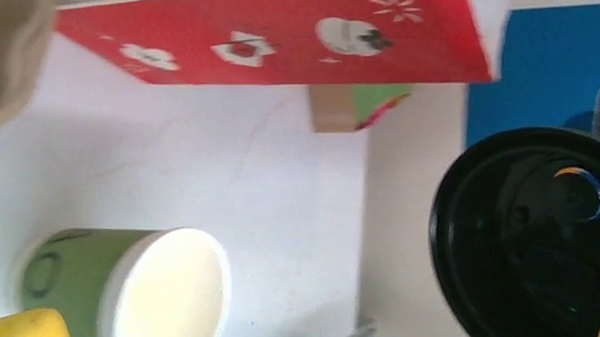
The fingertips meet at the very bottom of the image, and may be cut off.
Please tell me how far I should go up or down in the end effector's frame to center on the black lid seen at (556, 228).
3.2cm down
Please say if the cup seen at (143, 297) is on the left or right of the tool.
left
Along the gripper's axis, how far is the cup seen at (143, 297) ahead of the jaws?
16.4cm
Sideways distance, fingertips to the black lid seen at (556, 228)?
7.7cm to the right
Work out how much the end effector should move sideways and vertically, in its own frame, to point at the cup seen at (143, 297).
10.8cm to the left, 14.2cm down
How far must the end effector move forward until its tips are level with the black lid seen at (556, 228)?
7.9cm
